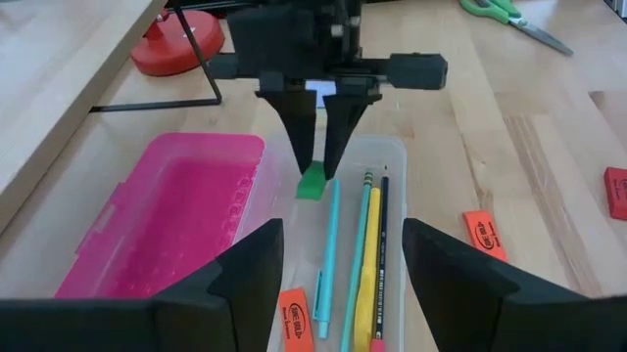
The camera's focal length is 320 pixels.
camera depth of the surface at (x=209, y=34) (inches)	18.7
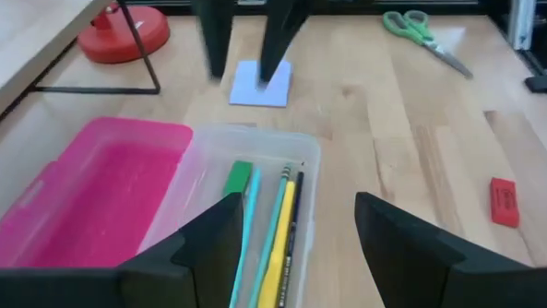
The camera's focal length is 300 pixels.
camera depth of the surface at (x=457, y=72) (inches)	16.4
